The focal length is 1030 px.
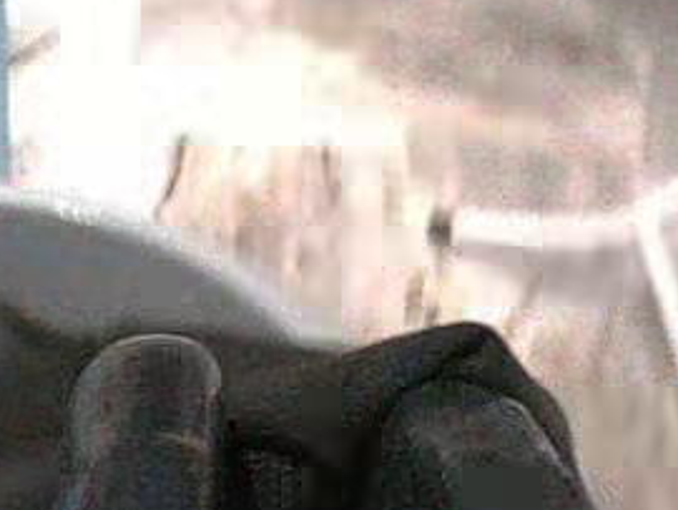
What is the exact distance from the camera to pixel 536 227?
128.7 centimetres

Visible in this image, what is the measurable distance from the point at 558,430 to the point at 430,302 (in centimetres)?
108.5

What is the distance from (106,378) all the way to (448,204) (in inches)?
47.87

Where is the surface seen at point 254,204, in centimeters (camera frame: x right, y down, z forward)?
(-10.3, -5.7, 122.3)

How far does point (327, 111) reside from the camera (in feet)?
4.479

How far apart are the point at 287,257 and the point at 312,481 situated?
3.595 feet

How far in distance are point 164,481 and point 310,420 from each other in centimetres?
2.0

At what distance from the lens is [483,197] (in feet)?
4.302

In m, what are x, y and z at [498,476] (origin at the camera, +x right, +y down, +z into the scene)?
(0.011, 0.016, 0.071)

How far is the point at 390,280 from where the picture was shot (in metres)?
1.185

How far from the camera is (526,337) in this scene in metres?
1.168

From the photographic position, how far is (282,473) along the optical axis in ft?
0.277

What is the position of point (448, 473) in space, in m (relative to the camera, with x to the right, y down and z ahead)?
(0.008, 0.016, 0.073)

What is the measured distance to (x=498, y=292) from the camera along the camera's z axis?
1.208 m

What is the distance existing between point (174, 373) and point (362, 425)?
0.016 metres

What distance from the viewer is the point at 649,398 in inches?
45.17

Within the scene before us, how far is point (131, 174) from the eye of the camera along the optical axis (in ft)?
3.997

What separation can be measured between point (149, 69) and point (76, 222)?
39.31 inches
